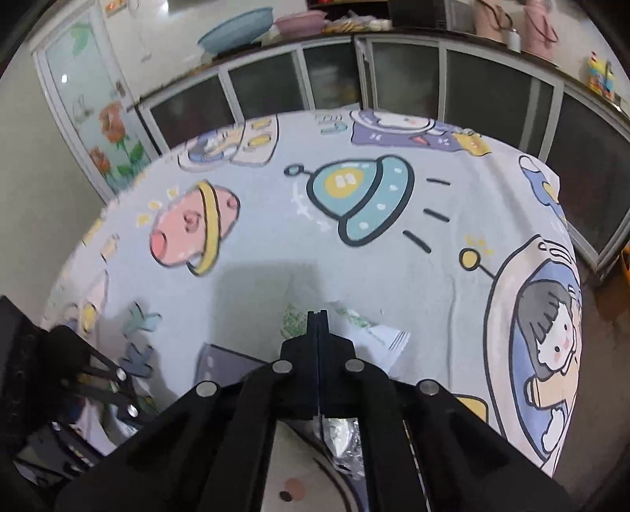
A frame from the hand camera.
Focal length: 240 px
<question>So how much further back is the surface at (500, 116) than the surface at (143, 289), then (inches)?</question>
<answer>~17 in</answer>
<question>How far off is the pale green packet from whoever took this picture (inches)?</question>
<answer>~5 in</answer>
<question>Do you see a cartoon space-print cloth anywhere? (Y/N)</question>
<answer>Y</answer>
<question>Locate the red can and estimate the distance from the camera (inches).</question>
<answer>This image doesn't seem to have a red can in it.</answer>
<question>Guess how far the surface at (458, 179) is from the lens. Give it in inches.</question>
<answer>~10 in</answer>
